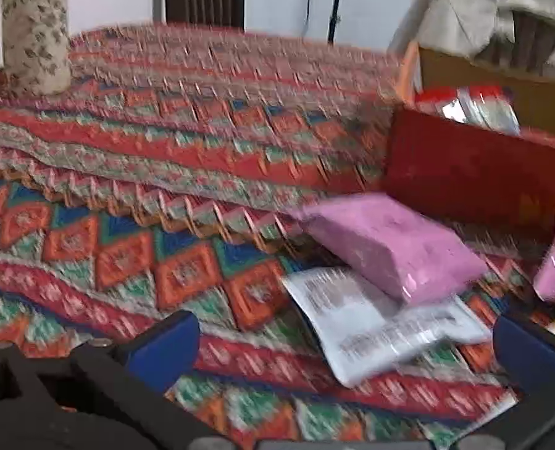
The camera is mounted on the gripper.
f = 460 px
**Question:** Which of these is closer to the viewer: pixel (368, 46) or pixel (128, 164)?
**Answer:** pixel (128, 164)

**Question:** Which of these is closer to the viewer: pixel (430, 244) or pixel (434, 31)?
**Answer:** pixel (430, 244)

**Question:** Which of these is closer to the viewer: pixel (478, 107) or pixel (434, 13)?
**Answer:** pixel (478, 107)

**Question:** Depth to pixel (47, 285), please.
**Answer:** 203mm

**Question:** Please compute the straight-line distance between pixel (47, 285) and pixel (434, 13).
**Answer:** 1148mm

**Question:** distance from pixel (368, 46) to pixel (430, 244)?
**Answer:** 1758mm

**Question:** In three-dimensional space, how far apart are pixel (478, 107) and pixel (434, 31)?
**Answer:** 864mm

